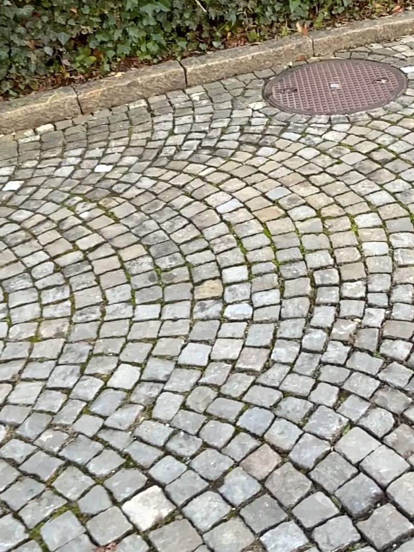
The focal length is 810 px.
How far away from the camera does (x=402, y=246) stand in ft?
9.18

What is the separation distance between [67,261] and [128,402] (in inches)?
33.5

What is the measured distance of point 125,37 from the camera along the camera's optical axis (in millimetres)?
4300

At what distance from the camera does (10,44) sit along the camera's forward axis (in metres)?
4.20

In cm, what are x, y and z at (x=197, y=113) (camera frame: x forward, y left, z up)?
(400, 5, 81)

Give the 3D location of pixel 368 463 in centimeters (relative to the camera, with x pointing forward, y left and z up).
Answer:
(206, -41, -47)

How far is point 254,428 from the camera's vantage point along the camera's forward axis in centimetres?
223

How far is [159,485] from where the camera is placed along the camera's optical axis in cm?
212

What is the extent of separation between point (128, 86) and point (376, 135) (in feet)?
4.78

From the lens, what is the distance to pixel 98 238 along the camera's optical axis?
318 centimetres

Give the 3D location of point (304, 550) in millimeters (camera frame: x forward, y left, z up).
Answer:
(1885, -221, -616)

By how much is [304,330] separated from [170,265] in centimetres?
64

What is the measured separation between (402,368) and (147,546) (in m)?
0.85

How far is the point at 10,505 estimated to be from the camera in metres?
2.14

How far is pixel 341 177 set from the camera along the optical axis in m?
3.26

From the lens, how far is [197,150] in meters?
3.66
